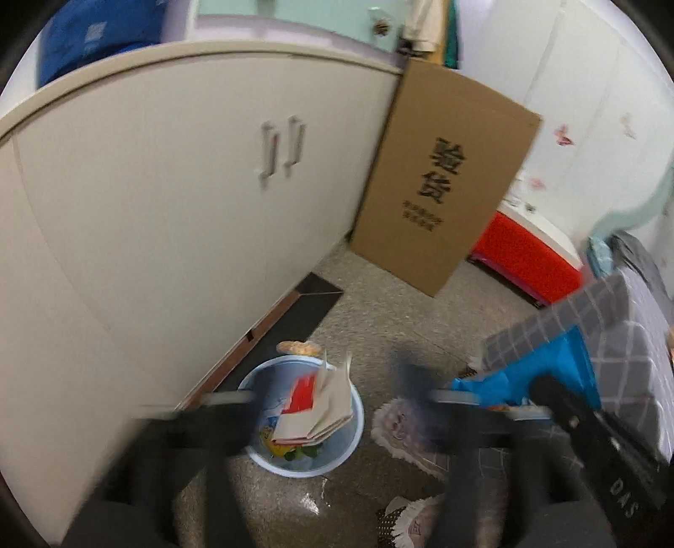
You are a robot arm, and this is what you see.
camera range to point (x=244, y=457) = 54.2 centimeters
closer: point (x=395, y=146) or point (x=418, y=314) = Point (x=395, y=146)
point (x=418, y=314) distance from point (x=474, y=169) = 58.1 centimeters
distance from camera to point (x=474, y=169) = 67.1 centimeters
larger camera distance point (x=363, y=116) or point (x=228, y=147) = Point (x=363, y=116)
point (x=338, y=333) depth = 86.0 centimeters
